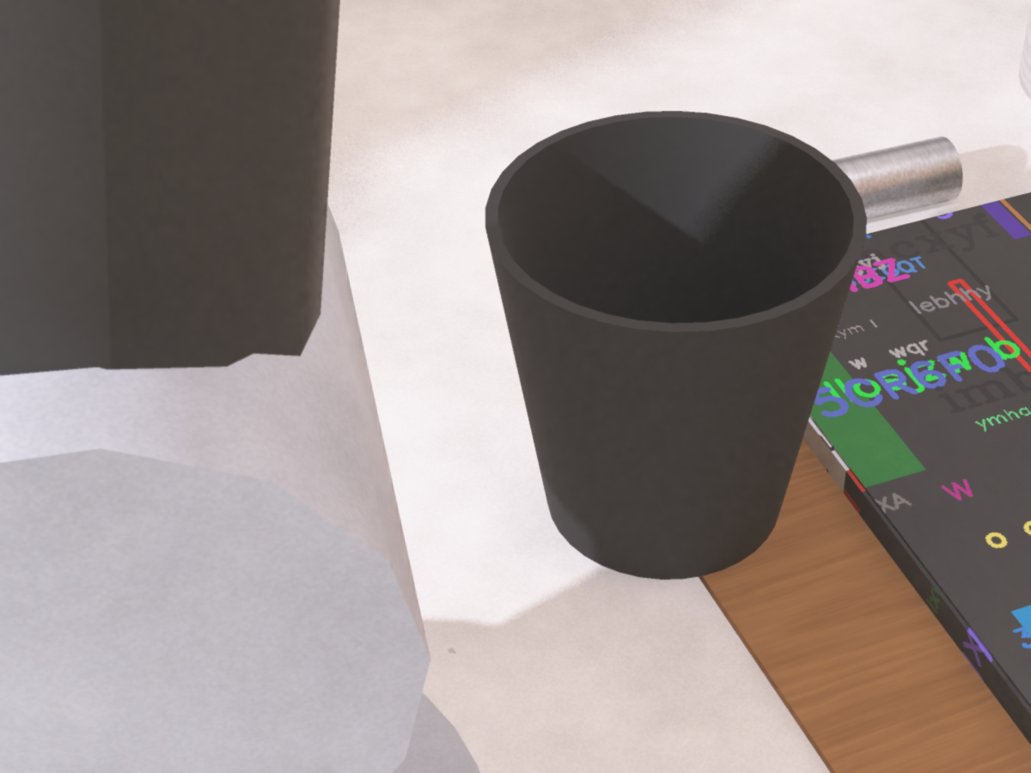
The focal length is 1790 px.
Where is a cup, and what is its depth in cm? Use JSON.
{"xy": [661, 399], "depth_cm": 40.2}
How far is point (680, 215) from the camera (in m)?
0.46
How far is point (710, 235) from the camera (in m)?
0.46
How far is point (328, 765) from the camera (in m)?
0.27
